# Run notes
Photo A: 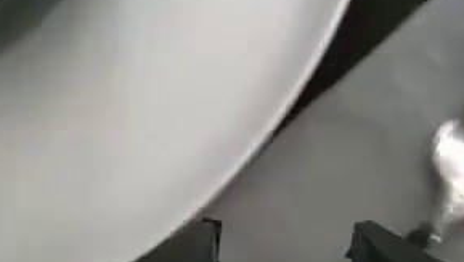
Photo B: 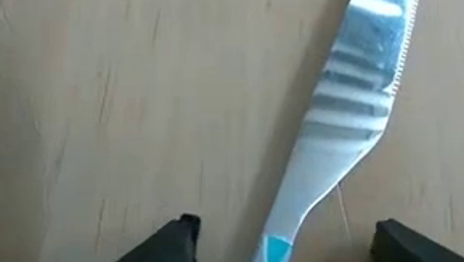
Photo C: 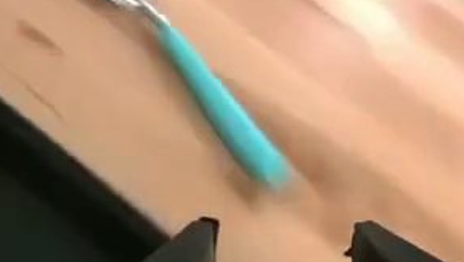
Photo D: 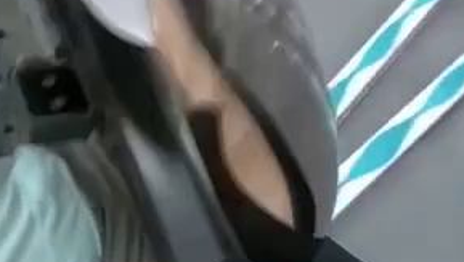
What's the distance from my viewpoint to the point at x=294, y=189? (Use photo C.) The point at x=294, y=189 sits 29.5 centimetres from the camera.
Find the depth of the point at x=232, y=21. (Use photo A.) The point at x=232, y=21 sits 15.1 centimetres from the camera.
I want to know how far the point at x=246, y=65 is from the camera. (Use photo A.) The distance from the camera to the point at x=246, y=65 is 14.6 centimetres.
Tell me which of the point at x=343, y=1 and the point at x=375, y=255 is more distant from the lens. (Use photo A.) Of the point at x=343, y=1 and the point at x=375, y=255, the one sitting further away is the point at x=343, y=1.
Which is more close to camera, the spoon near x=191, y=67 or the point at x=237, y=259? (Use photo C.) Out of the spoon near x=191, y=67 and the point at x=237, y=259, closest to the camera is the point at x=237, y=259.
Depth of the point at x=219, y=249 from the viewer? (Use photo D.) The range from the camera to the point at x=219, y=249 is 26.3 centimetres.
